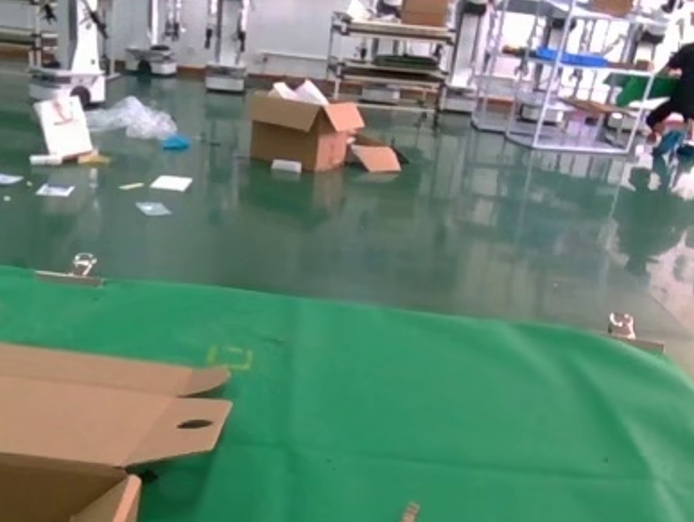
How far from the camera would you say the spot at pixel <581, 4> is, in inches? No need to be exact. About 222 inches.
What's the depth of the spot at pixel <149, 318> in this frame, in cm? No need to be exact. 66 centimetres, roughly.
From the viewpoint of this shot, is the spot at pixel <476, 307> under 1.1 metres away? No
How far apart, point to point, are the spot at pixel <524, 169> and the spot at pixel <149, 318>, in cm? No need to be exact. The distance is about 459 centimetres.
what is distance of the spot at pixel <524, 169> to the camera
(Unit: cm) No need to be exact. I'd estimate 498 centimetres.
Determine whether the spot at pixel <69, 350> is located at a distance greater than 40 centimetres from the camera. Yes
